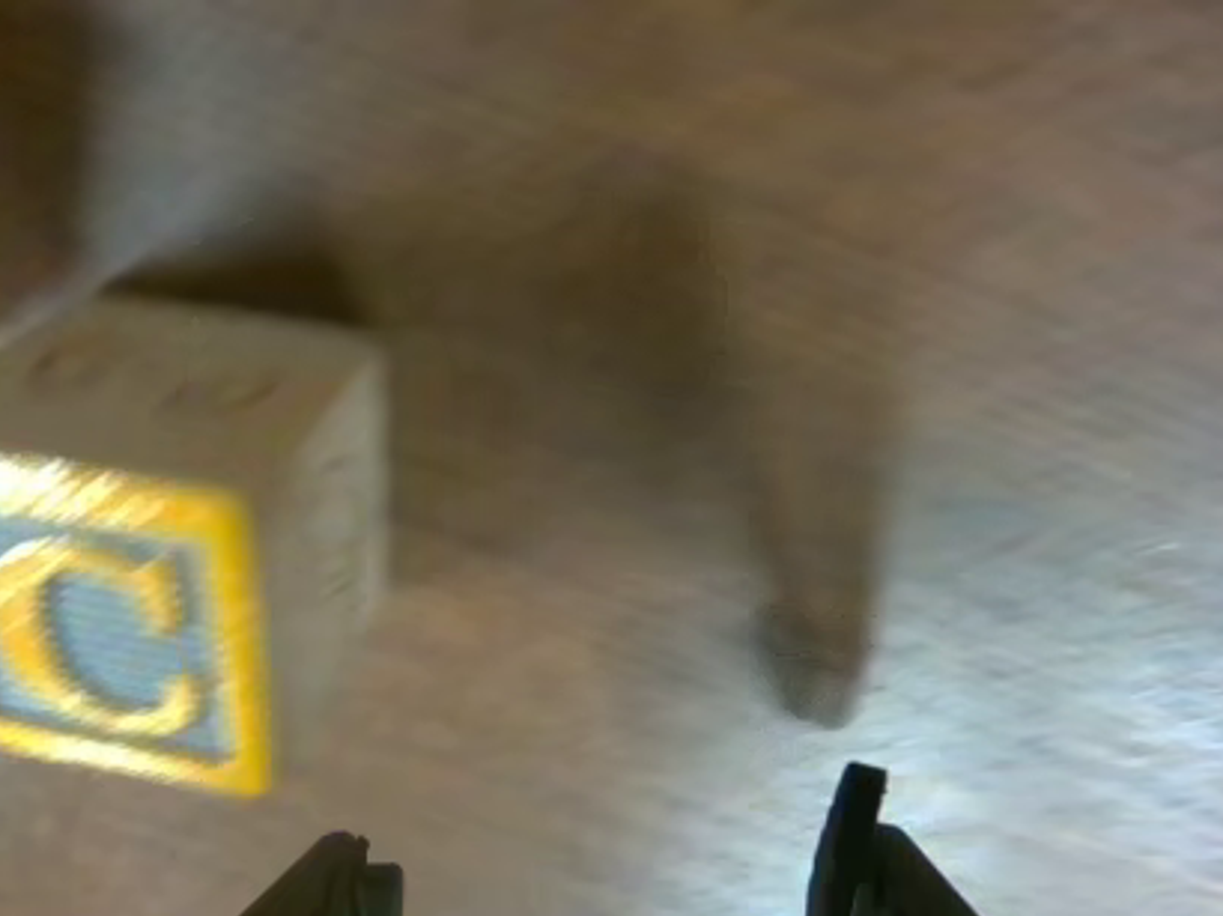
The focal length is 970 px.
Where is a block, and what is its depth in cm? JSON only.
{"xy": [123, 493], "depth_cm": 7.1}
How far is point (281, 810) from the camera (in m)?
0.128
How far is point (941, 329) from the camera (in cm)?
7.9
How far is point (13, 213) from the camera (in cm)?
8.7
